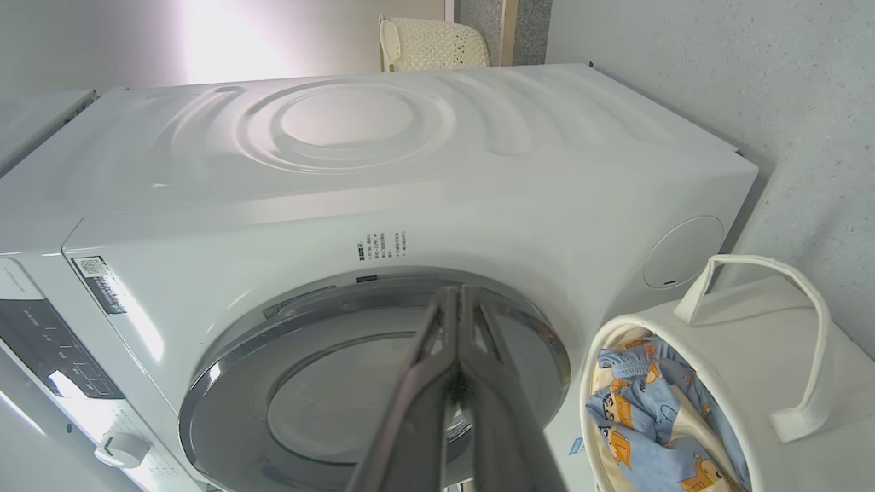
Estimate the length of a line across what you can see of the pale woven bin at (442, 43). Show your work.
True size ~ 24.9 cm
Opposite edges: (380, 43), (484, 43)
Size in pixels = 484 - 380 = 104 px
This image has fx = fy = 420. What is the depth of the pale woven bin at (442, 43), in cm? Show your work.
Distance from the camera = focal length * true size / size in pixels = 420 * 24.9 / 104 = 100.6 cm
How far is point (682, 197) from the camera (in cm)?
47.2
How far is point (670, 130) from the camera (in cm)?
54.7
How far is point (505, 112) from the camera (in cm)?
57.4
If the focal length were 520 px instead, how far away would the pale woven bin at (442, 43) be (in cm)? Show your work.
Distance from the camera = focal length * true size / size in pixels = 520 * 24.9 / 104 = 124.5 cm
